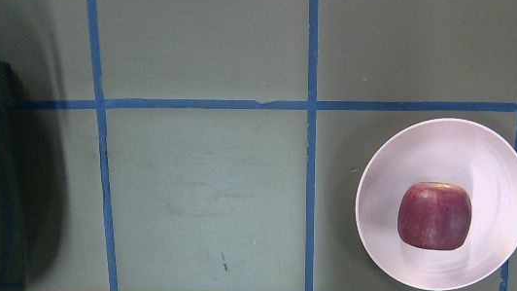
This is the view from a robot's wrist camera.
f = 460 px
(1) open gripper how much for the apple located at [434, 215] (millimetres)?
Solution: 73 mm
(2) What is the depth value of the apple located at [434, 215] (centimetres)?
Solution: 45.8 cm
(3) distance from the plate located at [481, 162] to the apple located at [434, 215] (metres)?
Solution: 0.102 m
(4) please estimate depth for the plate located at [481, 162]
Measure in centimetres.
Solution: 50.9 cm
